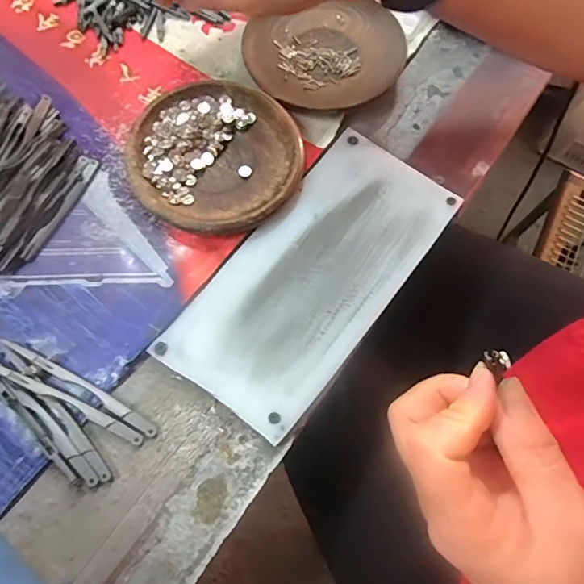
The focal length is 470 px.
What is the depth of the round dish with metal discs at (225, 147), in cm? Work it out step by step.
Endpoints: (124, 156), (304, 156)
Real size ≈ 12.0 cm
Apparent size = 304 - 124 = 180 px
Depth = focal length · real size / apparent size = 470 · 12.0 / 180 = 31.3 cm
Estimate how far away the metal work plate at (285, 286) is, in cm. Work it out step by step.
Endpoints: (402, 160), (214, 397)
Real size ≈ 18.7 cm
Apparent size = √((402 - 214)² + (397 - 160)²) = 303 px
Depth = focal length · real size / apparent size = 470 · 18.7 / 303 = 29.0 cm
